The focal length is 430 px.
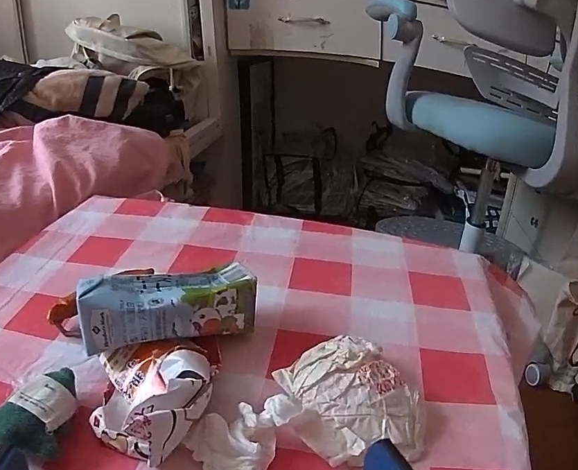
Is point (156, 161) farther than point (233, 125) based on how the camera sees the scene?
No

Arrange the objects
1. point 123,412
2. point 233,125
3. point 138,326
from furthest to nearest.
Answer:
point 233,125 → point 138,326 → point 123,412

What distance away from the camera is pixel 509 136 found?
0.613 m

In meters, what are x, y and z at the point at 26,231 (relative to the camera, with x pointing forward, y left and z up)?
(0.437, 0.304, 0.017)

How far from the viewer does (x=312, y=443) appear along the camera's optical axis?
21.8 cm

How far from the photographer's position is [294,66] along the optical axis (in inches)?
62.72

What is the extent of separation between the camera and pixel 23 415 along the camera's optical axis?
0.628ft

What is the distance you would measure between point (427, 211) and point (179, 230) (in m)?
1.167

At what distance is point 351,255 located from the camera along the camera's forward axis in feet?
1.411

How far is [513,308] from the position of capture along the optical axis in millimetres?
428

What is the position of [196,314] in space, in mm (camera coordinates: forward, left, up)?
(274, 61, -52)

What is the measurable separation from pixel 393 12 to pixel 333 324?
0.585 m

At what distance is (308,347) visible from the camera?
0.306 m

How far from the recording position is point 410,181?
144.5cm

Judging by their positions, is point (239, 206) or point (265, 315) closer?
point (265, 315)

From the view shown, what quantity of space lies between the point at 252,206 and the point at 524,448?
1.301m

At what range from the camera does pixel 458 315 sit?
0.351 meters

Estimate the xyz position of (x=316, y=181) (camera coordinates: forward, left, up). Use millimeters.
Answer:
(1441, -95, 180)

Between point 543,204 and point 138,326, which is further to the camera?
point 543,204

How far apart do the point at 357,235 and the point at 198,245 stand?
0.172 metres

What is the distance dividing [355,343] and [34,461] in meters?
0.216

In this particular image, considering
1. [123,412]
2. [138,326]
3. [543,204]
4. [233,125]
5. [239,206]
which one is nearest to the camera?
[123,412]

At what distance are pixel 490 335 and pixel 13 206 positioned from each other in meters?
0.531
